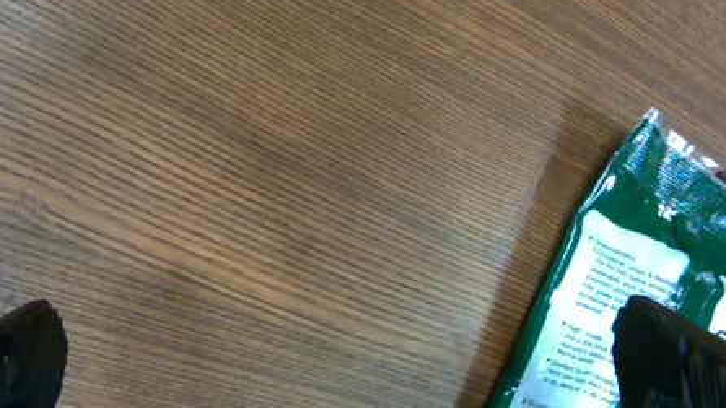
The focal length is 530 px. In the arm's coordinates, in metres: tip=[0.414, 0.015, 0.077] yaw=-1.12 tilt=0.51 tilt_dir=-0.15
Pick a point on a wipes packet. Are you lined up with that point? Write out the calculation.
Wipes packet: at (673, 241)
Spot straight below the gripper: (258, 231)
Gap right in the image ≈ 0.179 m
Gap up in the image ≈ -0.013 m
Image right, in the arm's axes = (cos(yaw), sin(yaw)) = (cos(-1.12), sin(-1.12)) = (0.436, -0.900)
Image up, in the arm's axes = (-sin(yaw), cos(yaw)) = (0.900, 0.436)
Move = gap right × image right + gap up × image up = 0.179 × (0.436, -0.900) + (-0.013) × (0.900, 0.436) = (0.066, -0.167) m
Goal = tip + move = (0.414, 0.015) + (0.066, -0.167) = (0.480, -0.152) m
Distance to move = √(0.066² + (-0.167)²) = 0.180 m
Lined up (within 0.02 m)? 0.180 ≥ 0.02, so no
